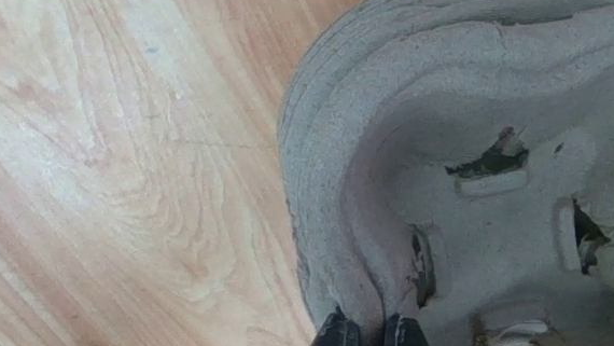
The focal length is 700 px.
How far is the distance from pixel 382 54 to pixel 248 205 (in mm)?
110

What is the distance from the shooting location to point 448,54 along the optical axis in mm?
135

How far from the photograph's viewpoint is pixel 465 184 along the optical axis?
0.184m

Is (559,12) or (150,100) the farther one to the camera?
(150,100)

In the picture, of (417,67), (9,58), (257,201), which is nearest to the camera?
(417,67)

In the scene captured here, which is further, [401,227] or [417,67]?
[401,227]

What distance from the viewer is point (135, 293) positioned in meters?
0.243

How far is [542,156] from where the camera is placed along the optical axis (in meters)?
0.181

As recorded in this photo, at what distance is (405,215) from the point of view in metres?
0.182

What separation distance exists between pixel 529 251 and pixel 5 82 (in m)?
0.159

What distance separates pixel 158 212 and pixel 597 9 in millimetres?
149

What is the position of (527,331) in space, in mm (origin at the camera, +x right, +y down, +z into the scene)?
(59, 42, 178)

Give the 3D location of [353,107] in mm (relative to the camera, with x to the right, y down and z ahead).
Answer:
(9, -12, 132)

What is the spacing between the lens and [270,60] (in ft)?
0.715

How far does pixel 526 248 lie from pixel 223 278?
108 millimetres

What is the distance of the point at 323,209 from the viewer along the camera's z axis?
132mm

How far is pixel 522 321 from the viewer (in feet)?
0.583

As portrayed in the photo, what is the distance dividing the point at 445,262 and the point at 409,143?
37 millimetres

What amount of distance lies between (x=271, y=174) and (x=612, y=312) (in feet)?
0.372

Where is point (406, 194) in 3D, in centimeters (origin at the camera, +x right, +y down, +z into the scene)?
(2.6, 0.6, 18.1)

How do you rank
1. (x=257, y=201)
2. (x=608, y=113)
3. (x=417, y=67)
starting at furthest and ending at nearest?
1. (x=257, y=201)
2. (x=608, y=113)
3. (x=417, y=67)

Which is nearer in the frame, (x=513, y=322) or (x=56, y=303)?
(x=513, y=322)

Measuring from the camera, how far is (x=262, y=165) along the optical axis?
230 mm
